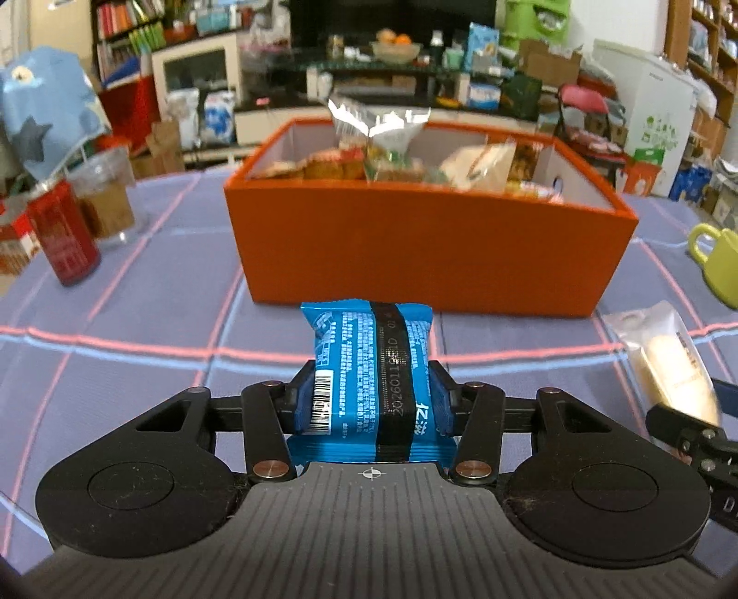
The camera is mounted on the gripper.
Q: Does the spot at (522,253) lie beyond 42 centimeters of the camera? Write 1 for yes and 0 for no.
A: 0
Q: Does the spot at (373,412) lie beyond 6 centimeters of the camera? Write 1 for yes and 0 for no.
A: 1
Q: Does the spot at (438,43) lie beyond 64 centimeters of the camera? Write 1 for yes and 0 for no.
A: 1
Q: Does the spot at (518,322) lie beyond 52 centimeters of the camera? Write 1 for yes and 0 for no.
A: 0
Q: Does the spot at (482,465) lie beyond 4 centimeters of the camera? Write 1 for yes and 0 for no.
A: 1
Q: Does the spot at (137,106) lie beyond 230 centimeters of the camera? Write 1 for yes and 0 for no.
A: 0
